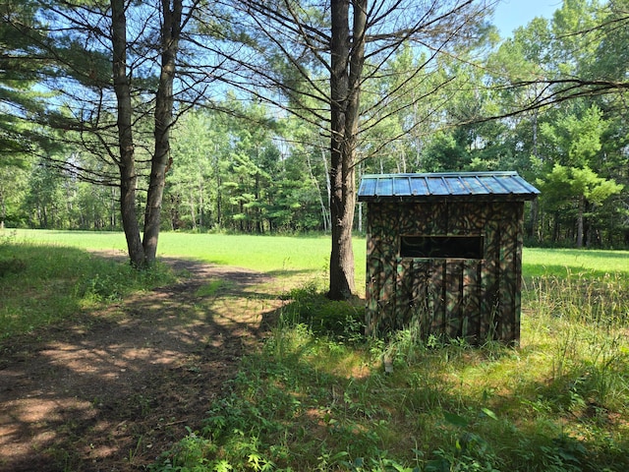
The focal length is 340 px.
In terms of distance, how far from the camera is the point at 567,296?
19.1ft

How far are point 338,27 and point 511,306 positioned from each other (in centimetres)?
472

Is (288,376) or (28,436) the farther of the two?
(288,376)

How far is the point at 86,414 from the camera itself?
296 cm

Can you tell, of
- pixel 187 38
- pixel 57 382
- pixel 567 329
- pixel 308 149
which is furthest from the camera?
pixel 308 149

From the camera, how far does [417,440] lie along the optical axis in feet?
8.48

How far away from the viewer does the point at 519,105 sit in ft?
10.7

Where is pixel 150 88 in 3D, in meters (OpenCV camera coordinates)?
(-3.99, -3.59, 8.26)

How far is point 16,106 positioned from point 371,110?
844 cm

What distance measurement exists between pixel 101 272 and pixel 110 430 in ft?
21.0

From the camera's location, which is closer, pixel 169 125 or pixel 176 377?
pixel 176 377

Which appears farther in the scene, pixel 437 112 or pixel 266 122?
pixel 266 122

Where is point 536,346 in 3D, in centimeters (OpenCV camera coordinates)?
(272, 135, 414)

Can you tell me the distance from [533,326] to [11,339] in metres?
7.13

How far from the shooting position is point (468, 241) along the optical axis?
4941 millimetres

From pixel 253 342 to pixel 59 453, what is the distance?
2.46m

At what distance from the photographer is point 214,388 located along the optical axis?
3.39 m

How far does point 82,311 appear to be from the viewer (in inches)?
230

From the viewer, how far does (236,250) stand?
696 inches

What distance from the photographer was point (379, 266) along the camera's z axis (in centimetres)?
429

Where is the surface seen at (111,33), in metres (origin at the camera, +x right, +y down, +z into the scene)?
(-4.15, -4.13, 6.92)

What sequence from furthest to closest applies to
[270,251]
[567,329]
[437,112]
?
1. [270,251]
2. [437,112]
3. [567,329]

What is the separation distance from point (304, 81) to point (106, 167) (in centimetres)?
4723
